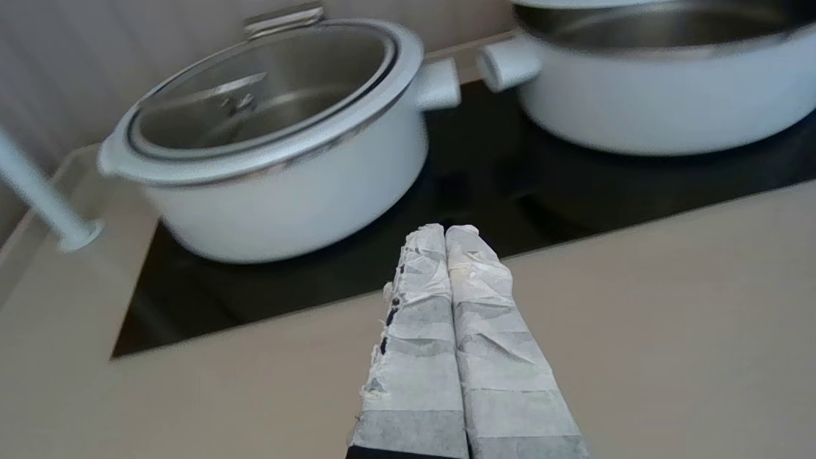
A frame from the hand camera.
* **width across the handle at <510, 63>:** 63 mm
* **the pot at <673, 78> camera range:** 418 mm
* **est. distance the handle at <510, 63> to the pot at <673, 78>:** 153 mm
